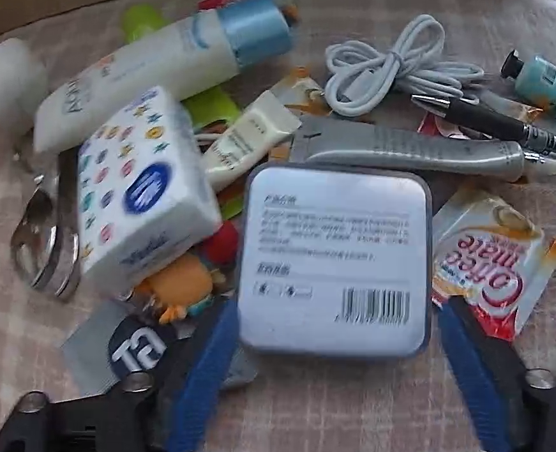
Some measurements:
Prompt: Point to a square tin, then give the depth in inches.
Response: (337, 261), 5.1 in

